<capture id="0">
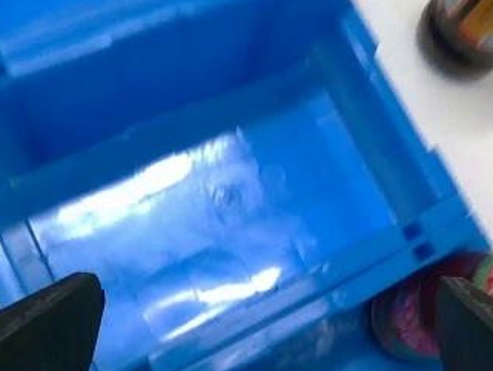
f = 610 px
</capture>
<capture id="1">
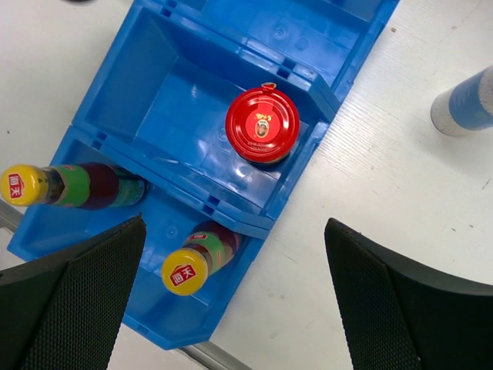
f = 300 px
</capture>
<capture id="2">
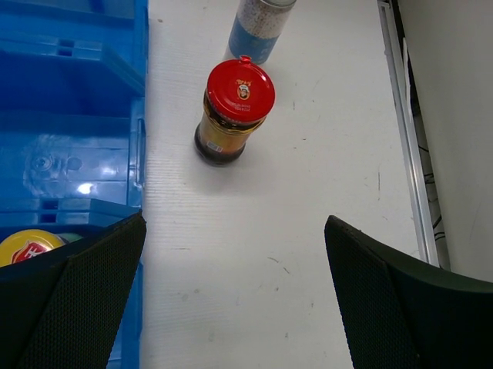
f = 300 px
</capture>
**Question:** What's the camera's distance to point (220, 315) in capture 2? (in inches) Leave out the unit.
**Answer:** 14

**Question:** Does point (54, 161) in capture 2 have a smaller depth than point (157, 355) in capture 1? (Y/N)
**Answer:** Y.

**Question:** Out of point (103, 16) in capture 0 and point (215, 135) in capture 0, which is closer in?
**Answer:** point (103, 16) in capture 0

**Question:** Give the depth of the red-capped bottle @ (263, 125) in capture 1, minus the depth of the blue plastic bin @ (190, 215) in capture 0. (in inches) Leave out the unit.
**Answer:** -4

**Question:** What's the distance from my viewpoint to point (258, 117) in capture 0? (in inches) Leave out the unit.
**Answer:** 15

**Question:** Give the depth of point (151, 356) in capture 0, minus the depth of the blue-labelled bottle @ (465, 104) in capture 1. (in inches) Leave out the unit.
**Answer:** -3

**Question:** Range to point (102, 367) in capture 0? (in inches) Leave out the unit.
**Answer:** 13

